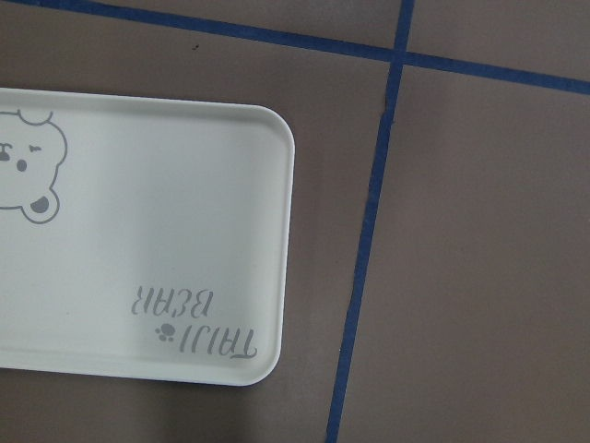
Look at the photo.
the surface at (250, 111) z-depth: 0.333 metres.
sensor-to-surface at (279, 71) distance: 0.337 metres.
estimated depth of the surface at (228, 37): 0.335 metres.
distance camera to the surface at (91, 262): 0.346 metres.
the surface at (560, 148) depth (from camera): 0.342 metres.
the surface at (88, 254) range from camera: 0.345 metres.
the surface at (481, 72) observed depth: 0.338 metres.
